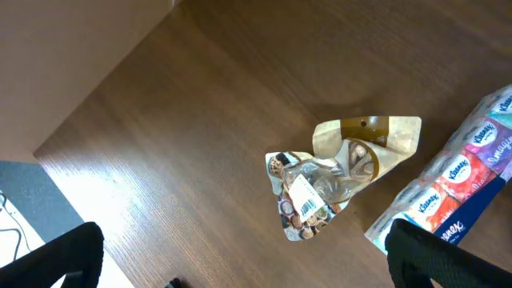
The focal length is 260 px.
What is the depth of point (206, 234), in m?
0.405
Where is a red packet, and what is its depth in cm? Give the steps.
Pixel: (466, 174)
Opposite edges: (449, 192), (479, 160)
Apparent size = sqrt((479 - 449)**2 + (192 - 160)**2) = 44 px
Physical size ~ 5.5 cm
Distance = focal length * physical size / apparent size = 260 * 5.5 / 44 = 32.5 cm
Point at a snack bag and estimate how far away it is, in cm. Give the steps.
Pixel: (363, 144)
Opposite edges: (277, 202), (420, 121)
Apparent size = sqrt((420 - 277)**2 + (202 - 121)**2) = 164 px
Physical size ~ 20.6 cm
Distance = focal length * physical size / apparent size = 260 * 20.6 / 164 = 32.7 cm
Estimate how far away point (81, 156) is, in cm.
46.2
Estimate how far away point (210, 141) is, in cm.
43.2
